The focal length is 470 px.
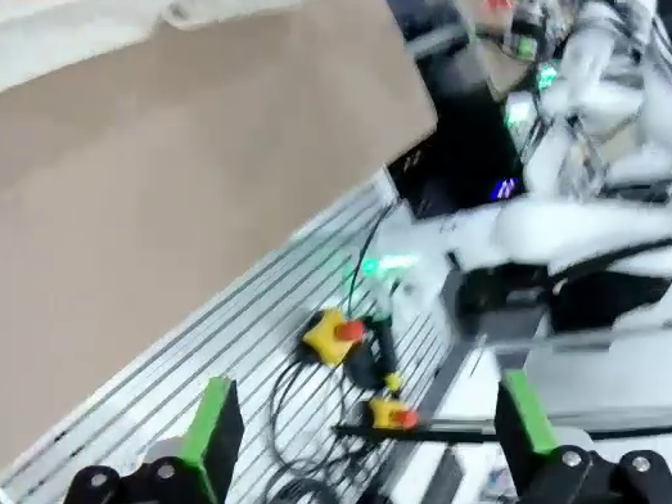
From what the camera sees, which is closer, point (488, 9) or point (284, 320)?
point (284, 320)

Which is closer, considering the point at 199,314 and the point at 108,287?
the point at 108,287

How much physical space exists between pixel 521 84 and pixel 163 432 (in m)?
2.10

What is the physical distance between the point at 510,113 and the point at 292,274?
138.3 cm

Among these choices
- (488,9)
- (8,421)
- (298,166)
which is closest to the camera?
(8,421)

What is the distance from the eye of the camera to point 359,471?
852 millimetres

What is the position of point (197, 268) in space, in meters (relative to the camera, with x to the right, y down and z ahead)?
(-0.160, 0.018, 0.523)

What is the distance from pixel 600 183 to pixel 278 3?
2652 mm

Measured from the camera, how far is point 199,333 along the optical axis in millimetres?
679

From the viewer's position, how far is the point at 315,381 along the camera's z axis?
0.82 m

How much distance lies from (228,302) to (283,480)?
1.042 feet

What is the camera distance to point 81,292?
1.367 ft

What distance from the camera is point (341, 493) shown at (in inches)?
31.78

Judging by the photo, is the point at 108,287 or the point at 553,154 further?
the point at 553,154

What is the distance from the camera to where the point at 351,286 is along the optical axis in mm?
929

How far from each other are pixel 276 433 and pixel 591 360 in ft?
8.92

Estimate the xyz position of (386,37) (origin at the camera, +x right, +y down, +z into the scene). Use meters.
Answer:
(0.101, -0.450, 0.907)

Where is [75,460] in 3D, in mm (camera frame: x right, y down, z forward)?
(-342, 267, 497)

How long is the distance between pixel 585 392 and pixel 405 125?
243.5 cm

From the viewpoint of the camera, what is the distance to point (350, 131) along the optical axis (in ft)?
2.53

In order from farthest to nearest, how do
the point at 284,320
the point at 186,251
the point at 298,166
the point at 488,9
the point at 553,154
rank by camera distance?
1. the point at 553,154
2. the point at 488,9
3. the point at 284,320
4. the point at 298,166
5. the point at 186,251

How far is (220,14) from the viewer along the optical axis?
572 mm

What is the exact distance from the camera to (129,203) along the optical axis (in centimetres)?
46.9
